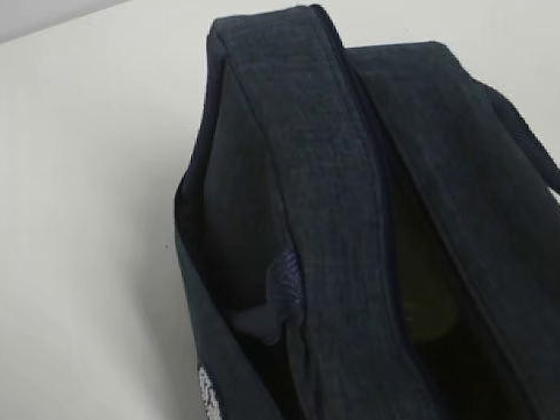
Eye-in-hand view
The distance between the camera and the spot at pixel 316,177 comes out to 20.9 cm.
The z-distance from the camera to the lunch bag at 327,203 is 20.5 cm.
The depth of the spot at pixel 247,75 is 23.7 cm.
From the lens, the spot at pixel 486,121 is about 23.7 cm away.
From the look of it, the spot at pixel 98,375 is 35.3 cm from the camera.
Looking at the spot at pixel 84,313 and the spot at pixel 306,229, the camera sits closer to the spot at pixel 306,229.
